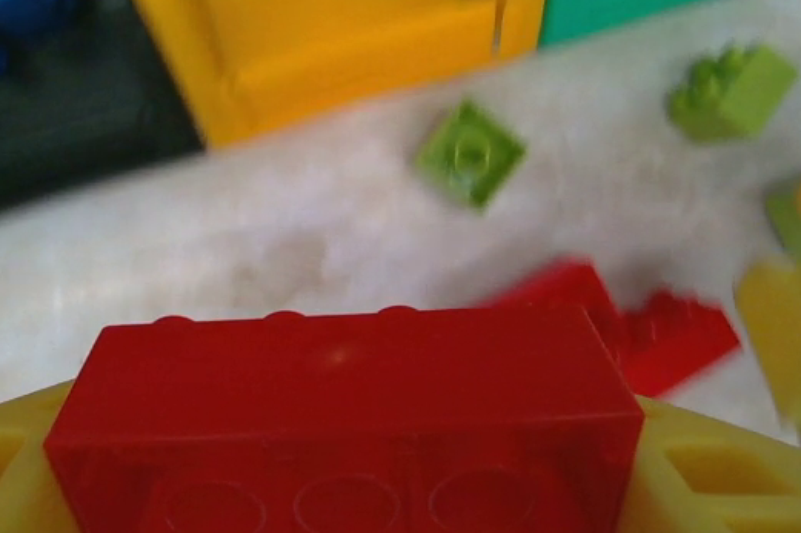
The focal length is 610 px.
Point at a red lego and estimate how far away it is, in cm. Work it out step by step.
Position in the image: (395, 430)
Opposite edges: (51, 430), (638, 430)
Apparent span = 638 - 51 = 587 px
Actual span ≈ 6.1 cm
Distance from the camera = focal length * actual span / apparent span = 610 * 6.1 / 587 = 6.3 cm
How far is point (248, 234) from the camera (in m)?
0.238
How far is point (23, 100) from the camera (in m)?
0.230
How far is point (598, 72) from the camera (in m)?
0.249
